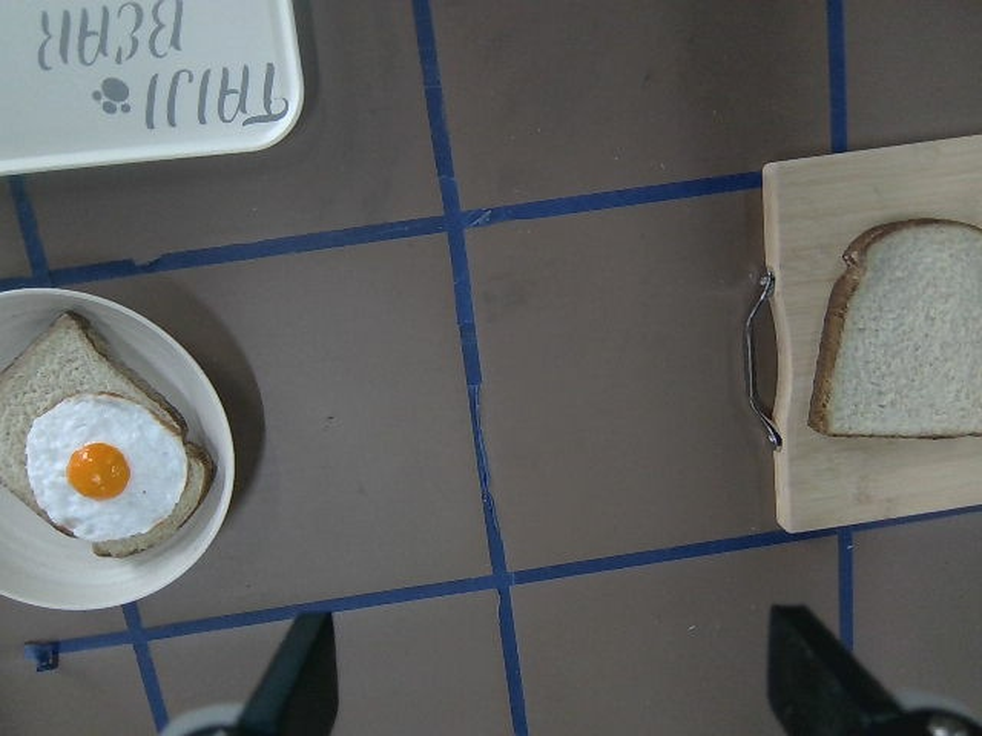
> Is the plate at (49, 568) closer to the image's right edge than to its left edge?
no
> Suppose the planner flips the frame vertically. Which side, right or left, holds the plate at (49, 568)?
left
